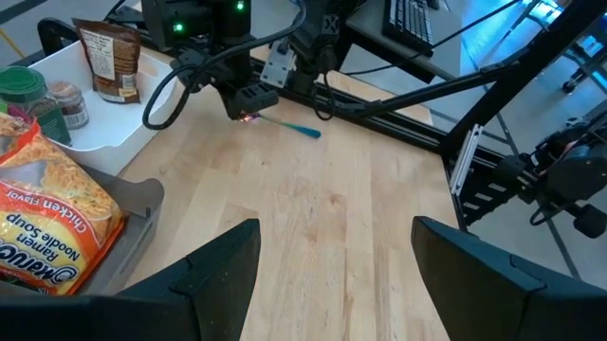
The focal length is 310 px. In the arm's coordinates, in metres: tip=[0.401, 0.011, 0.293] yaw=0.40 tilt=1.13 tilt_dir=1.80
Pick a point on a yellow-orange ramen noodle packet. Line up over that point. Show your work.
Yellow-orange ramen noodle packet: pixel (47, 223)
Going straight down, the gripper lands: below the image
Offset right in the image ≈ -0.185 m
Offset up in the image ≈ 0.097 m
Image right, in the arm's axes = (cos(yaw), sin(yaw)) = (cos(0.40), sin(0.40)) = (0.921, 0.389)
Image up, in the arm's axes = (-sin(yaw), cos(yaw)) = (-0.389, 0.921)
Move = offset right * image right + offset up * image up = -0.185 * (0.921, 0.389) + 0.097 * (-0.389, 0.921) = (-0.208, 0.017) m
Target = tip + move = (0.401, 0.011) + (-0.208, 0.017) = (0.193, 0.028) m
Length of the move = sqrt((-0.208)^2 + 0.017^2) = 0.209 m
Lined up already (within 0.02 m)? 0.209 >= 0.02, so no
